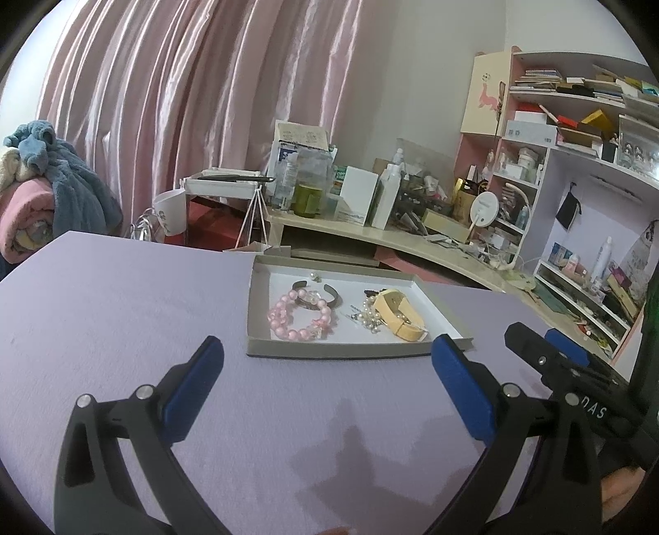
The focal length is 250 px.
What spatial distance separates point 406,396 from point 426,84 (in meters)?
1.341

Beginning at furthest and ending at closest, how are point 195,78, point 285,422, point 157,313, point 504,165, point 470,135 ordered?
point 470,135
point 504,165
point 195,78
point 157,313
point 285,422

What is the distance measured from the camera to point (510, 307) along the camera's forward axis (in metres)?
0.504

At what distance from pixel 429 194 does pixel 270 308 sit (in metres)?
1.027

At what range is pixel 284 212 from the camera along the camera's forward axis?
2.458 ft

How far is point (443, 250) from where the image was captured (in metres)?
0.867

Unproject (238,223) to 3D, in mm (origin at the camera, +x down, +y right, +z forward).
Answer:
(-145, -288, 767)

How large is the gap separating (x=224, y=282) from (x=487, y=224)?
103.5cm

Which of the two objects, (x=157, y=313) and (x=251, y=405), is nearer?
(x=251, y=405)

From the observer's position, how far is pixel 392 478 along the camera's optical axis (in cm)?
14.4

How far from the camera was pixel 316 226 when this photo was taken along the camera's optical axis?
73.0 centimetres

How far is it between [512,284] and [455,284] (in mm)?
239

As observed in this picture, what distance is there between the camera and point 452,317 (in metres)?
0.357

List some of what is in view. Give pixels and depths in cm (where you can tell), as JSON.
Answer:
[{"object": "dark open cuff bangle", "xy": [331, 291]}, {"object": "shallow grey tray", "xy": [330, 349], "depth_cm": 24.9}, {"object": "white pearl strand", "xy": [371, 315]}]

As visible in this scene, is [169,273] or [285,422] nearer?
[285,422]

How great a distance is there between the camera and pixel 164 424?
0.052 m

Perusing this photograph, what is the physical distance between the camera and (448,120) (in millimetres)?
1060

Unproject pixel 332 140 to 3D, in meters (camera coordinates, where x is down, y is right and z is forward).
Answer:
(-0.520, 0.014, 0.935)
